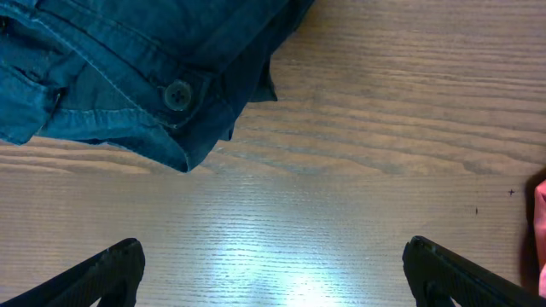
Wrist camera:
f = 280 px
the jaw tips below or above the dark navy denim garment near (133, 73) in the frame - below
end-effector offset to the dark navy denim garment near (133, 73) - 2.9 inches left, then 1.8 inches up, then 3.1 inches forward
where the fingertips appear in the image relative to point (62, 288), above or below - above
